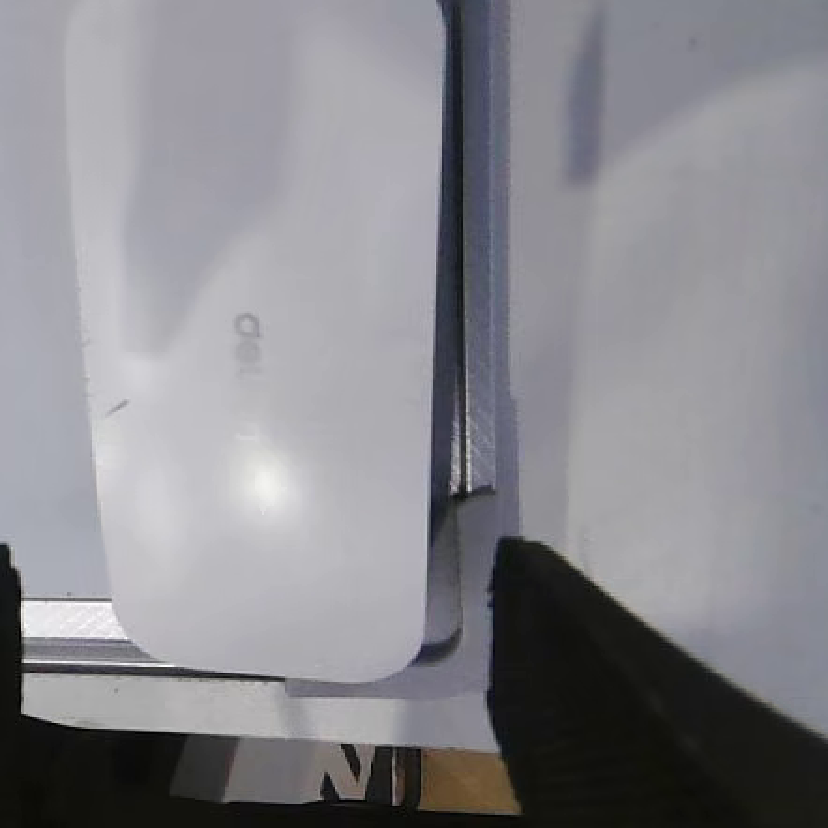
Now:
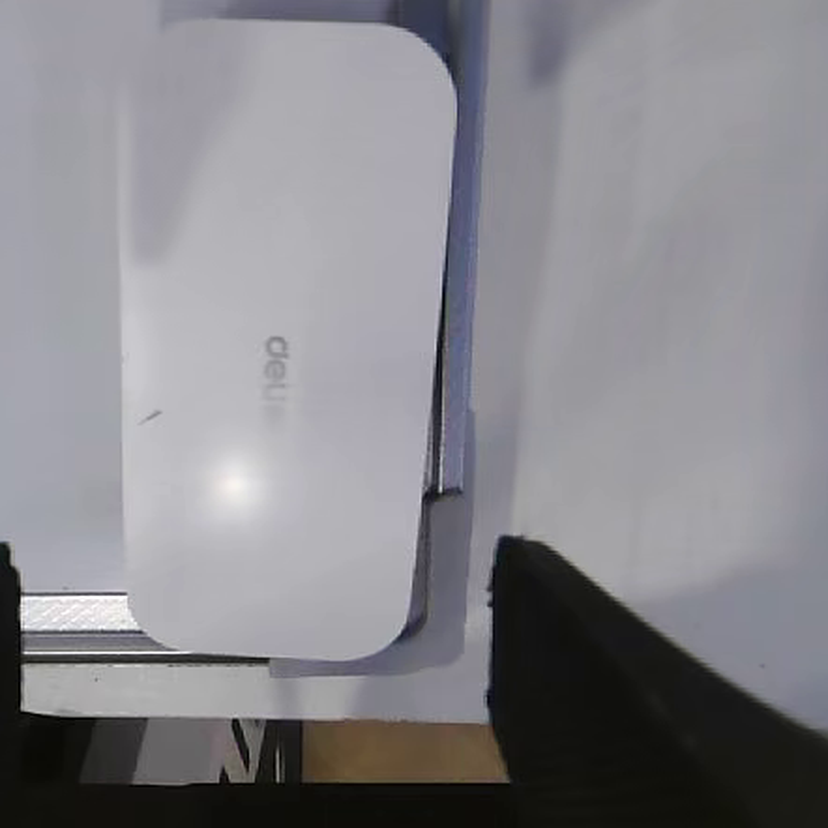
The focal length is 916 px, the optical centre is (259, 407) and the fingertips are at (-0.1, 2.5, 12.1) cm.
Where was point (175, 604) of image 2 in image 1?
[160, 614]
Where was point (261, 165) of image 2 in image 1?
[221, 118]
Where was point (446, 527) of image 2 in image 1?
[478, 532]
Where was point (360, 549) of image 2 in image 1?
[360, 556]
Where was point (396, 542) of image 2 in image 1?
[400, 548]
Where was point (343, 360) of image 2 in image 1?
[324, 339]
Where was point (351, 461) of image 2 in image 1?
[342, 455]
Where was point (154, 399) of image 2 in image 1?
[121, 388]
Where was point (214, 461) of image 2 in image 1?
[192, 456]
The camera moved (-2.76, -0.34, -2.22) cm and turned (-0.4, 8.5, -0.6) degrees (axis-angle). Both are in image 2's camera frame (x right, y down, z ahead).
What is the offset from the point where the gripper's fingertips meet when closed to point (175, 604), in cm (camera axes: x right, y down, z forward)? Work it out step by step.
Match in image 1: (160, 614)
Lens distortion: small
Corrected for the turn = (160, 614) rotated by (0.4, -8.5, 0.6) degrees = (17, 611)
Shift in x = 17 - 175 = -158 px
Pixels from centre = 17 - 259 = -242 px
Depth = (focal length · move right - pixels from centre · move ahead) / shift = (916 · (-2.76) - (-242) · (-2.22)) / (-158) = (-2528.16 - 537.24) / (-158) = -3065.4 / (-158) = 19.4 cm
Right of the camera = (x - centre x) · depth / focal length = (175 - 259) · 19.4 / 916 = -1.8 cm
Down from the camera = (y - centre y) · depth / focal length = (604 - 407) · 19.4 / 916 = 4.2 cm
From the fingertips = (right, down, depth) - fingertips = (-1.8, 4.2, 19.4) - (-0.1, 2.5, 12.1) = (-1.7, 1.7, 7.3) cm
Would closing now pinch that exact spot? no
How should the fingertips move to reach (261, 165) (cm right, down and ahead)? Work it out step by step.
Match in image 1: (221, 118)
Lens distortion: small
Corrected for the turn = (221, 118) rotated by (0.4, -8.5, 0.6) degrees = (86, 105)
Shift in x = 86 - 261 = -175 px
Pixels from centre = 86 - 259 = -173 px
Depth = (focal length · move right - pixels from centre · move ahead) / shift = (916 · (-2.76) - (-173) · (-2.22)) / (-175) = (-2528.16 - 384.06) / (-175) = -2912.22 / (-175) = 16.6 cm
Right of the camera = (x - centre x) · depth / focal length = (261 - 259) · 16.6 / 916 = 0.0 cm
Down from the camera = (y - centre y) · depth / focal length = (165 - 407) · 16.6 / 916 = -4.4 cm
From the fingertips = (right, down, depth) - fingertips = (0.0, -4.4, 16.6) - (-0.1, 2.5, 12.1) = (0.1, -6.9, 4.5) cm
Would closing now pinch that exact spot? no
